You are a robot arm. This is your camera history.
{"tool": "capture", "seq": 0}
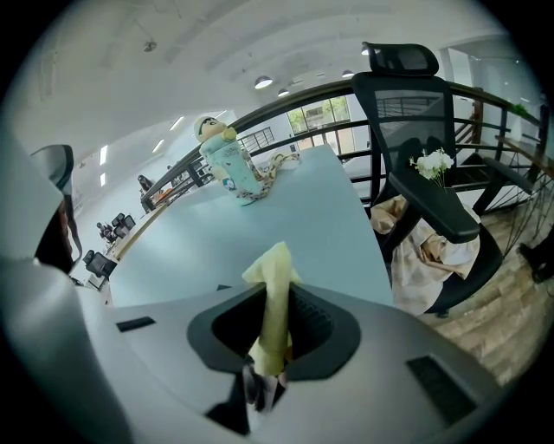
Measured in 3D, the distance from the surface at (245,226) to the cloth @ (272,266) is 16.0 centimetres.
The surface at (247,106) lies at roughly 437.7 centimetres from the camera.
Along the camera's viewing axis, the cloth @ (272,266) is 10.1 centimetres out.
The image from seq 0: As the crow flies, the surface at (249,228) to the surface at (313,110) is 676.2 centimetres.
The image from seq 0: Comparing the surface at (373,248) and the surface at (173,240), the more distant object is the surface at (173,240).
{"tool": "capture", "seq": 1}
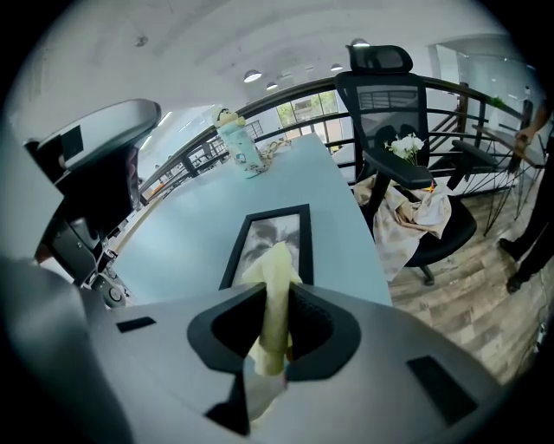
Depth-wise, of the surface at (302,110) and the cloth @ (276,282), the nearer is the cloth @ (276,282).
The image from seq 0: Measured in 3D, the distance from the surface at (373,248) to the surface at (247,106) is 637.6 centimetres.
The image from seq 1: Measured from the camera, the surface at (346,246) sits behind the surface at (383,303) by 5.5 centimetres.
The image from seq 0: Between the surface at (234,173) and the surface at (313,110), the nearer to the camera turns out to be the surface at (234,173).
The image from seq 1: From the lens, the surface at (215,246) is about 21.6 centimetres away.
